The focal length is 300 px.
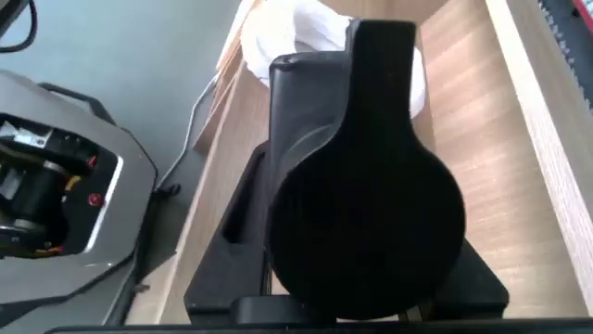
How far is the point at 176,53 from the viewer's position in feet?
4.226

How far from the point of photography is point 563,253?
1.402 ft

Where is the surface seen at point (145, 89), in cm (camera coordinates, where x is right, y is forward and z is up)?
(-57.1, 115.1, 28.7)

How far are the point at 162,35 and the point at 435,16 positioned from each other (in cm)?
105.7

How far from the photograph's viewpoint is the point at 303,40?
0.580 m

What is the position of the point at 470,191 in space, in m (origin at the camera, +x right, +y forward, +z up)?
(0.336, 0.584, -0.051)

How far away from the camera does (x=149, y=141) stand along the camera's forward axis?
108.8 centimetres

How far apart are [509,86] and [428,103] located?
0.194 meters

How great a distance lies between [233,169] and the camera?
0.403 meters

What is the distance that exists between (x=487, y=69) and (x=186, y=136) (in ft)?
3.232

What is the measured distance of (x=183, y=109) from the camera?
120.9cm

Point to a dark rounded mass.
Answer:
[371,204]

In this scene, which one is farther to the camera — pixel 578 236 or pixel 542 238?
pixel 542 238

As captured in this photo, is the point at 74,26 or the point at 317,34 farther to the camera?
the point at 74,26

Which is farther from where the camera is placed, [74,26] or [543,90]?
[74,26]

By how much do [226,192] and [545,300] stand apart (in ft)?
1.537

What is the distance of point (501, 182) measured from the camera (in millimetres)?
542

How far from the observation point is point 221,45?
144.8 cm
